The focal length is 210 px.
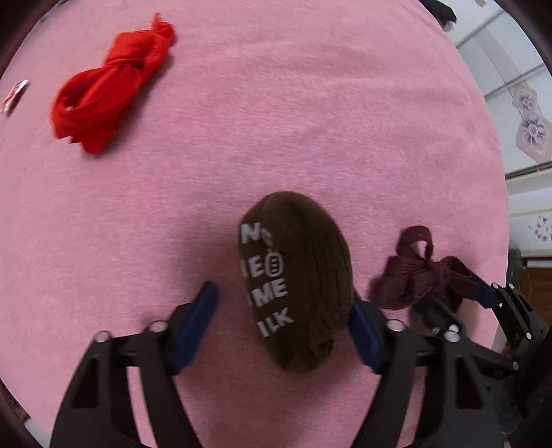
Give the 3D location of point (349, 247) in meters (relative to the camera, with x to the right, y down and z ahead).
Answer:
(0.040, 0.009, 0.112)

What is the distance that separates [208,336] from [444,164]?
0.705 feet

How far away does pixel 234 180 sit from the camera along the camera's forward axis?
4.15 inches

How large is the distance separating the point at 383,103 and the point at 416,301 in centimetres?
14.5

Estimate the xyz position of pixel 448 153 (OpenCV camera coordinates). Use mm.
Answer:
(155, -70, 136)

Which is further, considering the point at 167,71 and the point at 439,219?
the point at 439,219

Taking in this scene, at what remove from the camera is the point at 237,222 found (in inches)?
4.11

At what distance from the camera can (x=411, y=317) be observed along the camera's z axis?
11.8 centimetres

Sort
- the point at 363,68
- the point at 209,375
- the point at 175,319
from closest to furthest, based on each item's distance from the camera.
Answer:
1. the point at 175,319
2. the point at 209,375
3. the point at 363,68

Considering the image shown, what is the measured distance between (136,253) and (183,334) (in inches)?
2.15

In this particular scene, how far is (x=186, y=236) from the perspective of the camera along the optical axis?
100 mm

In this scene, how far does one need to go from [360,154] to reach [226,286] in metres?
0.108

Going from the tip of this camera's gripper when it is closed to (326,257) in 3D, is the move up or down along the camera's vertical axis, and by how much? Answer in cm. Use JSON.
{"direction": "up", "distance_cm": 2.4}

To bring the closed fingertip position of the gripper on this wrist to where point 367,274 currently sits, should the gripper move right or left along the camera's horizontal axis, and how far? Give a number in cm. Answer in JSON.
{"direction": "right", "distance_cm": 5.3}

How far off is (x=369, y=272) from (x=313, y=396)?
0.289 feet

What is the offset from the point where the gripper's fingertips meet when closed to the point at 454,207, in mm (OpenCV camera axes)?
(151, -54, 2)

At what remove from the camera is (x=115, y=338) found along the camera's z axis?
0.061 metres

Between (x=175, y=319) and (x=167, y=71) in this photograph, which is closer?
(x=175, y=319)

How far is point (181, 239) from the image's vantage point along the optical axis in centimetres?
10.0

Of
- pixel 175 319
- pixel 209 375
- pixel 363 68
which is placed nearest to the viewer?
pixel 175 319

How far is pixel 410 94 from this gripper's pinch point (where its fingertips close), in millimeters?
198

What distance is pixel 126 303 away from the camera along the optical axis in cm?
9.2

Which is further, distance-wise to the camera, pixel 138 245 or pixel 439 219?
pixel 439 219

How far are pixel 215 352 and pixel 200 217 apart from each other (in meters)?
0.073

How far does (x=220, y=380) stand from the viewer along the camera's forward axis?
97 millimetres

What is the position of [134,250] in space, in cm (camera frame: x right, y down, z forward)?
(-7.7, 1.1, 9.5)

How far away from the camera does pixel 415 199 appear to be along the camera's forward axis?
12.3cm
